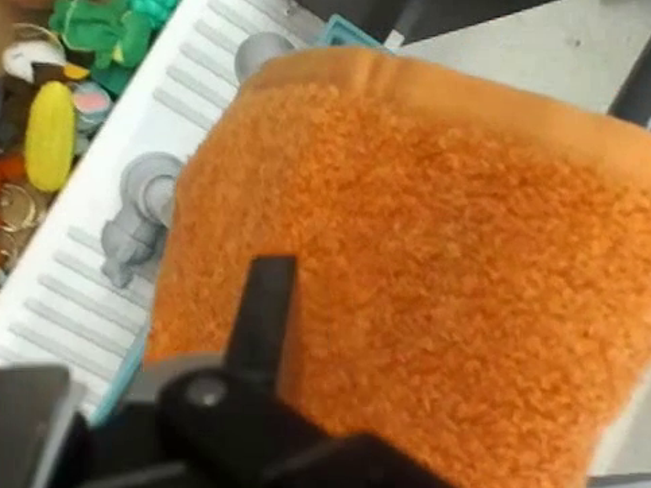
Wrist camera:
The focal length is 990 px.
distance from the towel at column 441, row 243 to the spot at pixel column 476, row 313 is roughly 2 centimetres
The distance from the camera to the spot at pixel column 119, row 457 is 11 centimetres.
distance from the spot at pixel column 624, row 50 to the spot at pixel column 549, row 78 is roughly 12 centimetres
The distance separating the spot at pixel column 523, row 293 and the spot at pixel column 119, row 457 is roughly 12 centimetres.
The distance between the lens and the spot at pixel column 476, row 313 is 21 centimetres.
